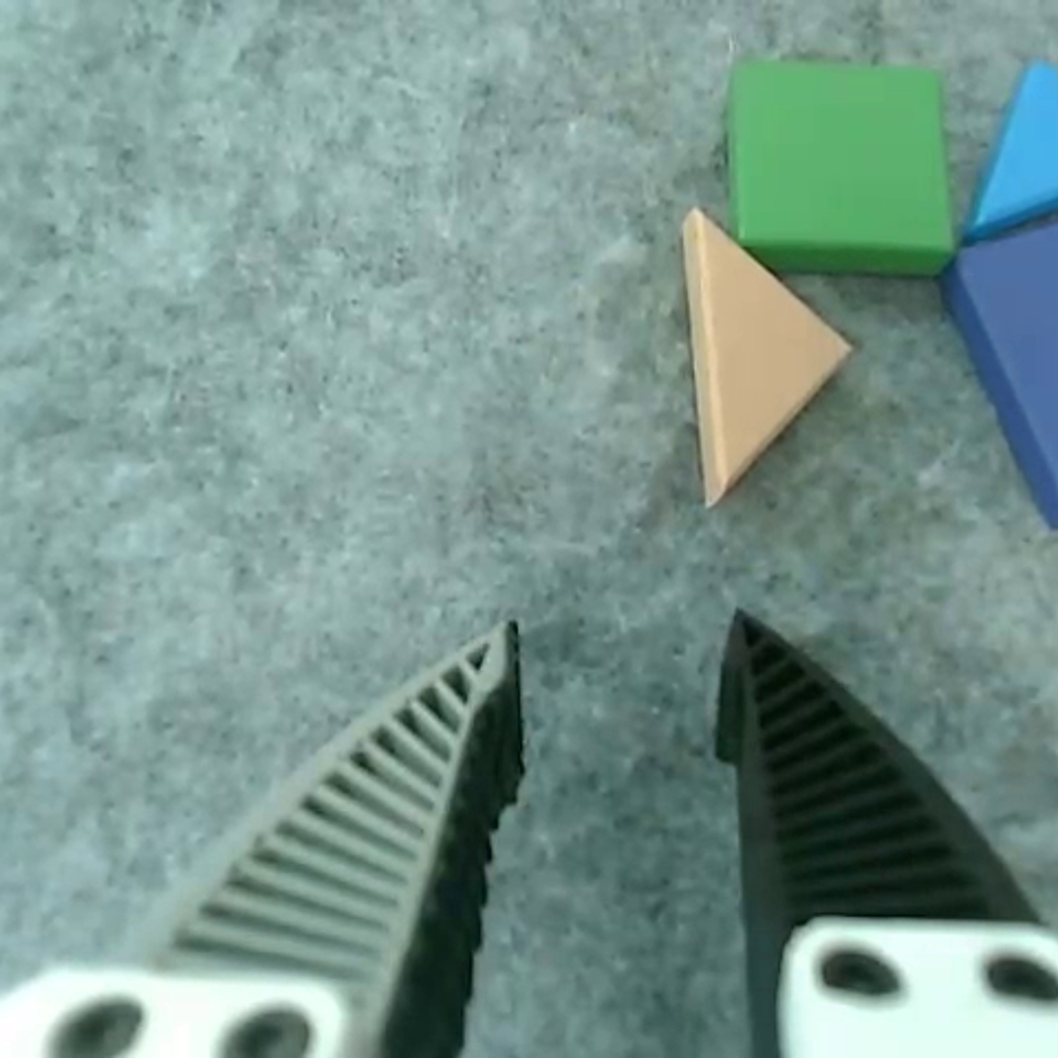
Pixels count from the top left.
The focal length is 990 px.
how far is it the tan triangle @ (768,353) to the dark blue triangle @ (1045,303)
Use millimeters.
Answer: ~48 mm
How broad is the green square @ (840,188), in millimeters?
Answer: Roughly 35 mm.
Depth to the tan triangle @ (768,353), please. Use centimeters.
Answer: The tan triangle @ (768,353) sits about 15.3 cm away.
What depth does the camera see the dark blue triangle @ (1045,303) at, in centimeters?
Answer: 16.2 cm or so.
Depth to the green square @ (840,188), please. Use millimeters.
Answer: I'd say 161 mm.
